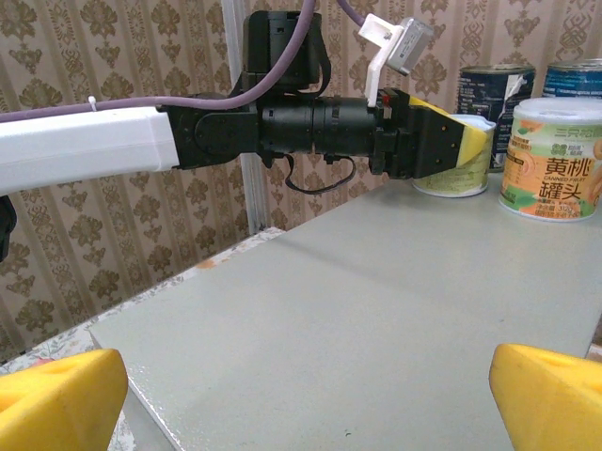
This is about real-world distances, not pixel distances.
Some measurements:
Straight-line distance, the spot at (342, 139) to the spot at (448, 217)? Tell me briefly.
11.4 centimetres

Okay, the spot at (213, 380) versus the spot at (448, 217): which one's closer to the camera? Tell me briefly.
Going with the spot at (213, 380).

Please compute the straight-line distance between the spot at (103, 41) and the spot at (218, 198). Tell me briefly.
Best guess: 45.5 centimetres.

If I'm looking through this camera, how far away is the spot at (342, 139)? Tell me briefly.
Its depth is about 32.5 centimetres.

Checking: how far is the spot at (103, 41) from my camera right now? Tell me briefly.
The camera is 71.7 centimetres from the spot at (103, 41).

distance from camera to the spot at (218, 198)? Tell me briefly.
Somewhere near 103.3 centimetres.

